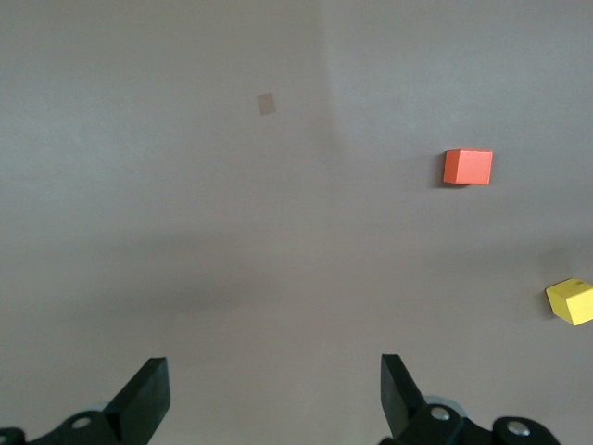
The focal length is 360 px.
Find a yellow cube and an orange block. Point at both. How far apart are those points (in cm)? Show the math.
Yellow cube: at (571, 296), depth: about 54.5 cm
Orange block: at (468, 166), depth: about 50.9 cm
Gap across the image: about 26.1 cm
Depth gap = 54.5 - 50.9 = 3.6 cm
Distance = sqrt(gap across the image^2 + depth gap^2) = sqrt(26.1^2 + 3.6^2) = 26.3 cm
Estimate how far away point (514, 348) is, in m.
0.608
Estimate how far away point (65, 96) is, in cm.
53.8
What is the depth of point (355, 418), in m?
0.631
